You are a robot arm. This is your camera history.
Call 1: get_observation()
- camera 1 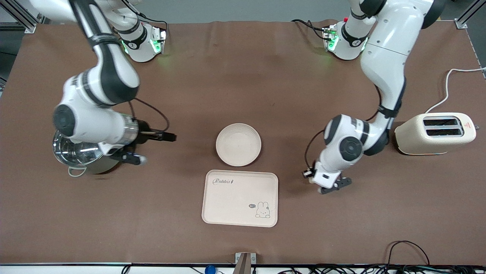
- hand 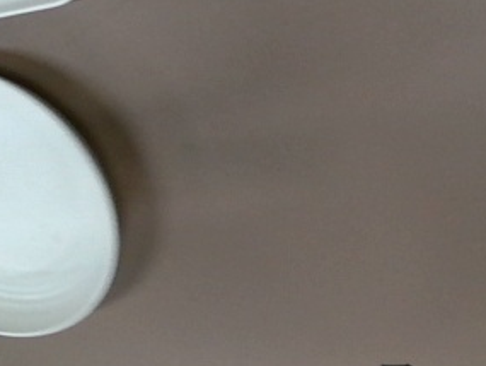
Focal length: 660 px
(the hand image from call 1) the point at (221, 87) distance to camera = 37.2 cm
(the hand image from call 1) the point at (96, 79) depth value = 38.8 cm
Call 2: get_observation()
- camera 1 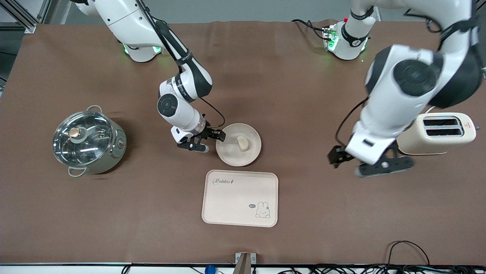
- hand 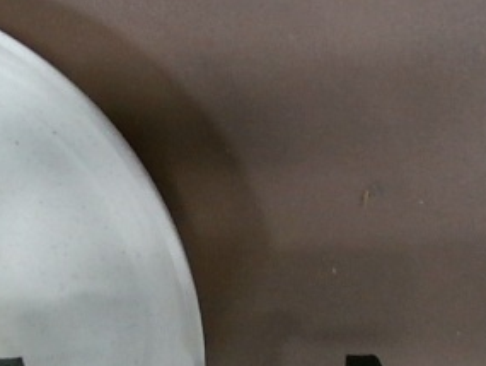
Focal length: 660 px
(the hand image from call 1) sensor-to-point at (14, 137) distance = 41.5 cm
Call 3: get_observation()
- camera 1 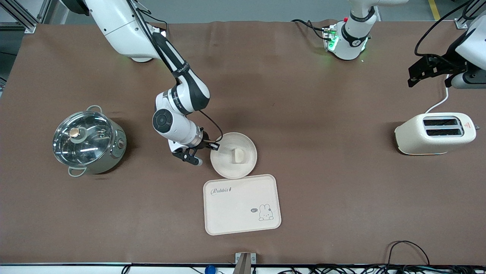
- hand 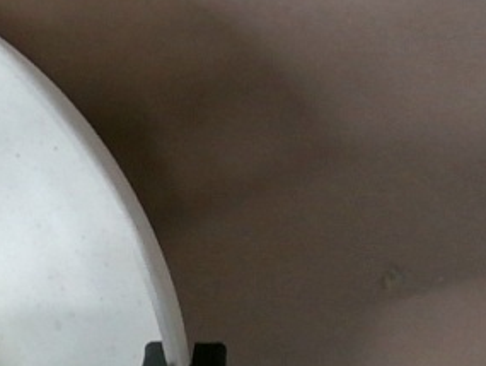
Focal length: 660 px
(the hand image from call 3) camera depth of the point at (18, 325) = 18.6 cm
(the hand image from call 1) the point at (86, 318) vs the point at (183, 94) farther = The point at (86, 318)
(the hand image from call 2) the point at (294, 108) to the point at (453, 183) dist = 4.6 cm
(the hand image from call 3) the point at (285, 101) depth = 17.8 cm
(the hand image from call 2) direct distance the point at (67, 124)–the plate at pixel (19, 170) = 2.5 cm
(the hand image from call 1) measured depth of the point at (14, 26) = 38.5 cm
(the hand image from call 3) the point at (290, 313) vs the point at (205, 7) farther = The point at (290, 313)
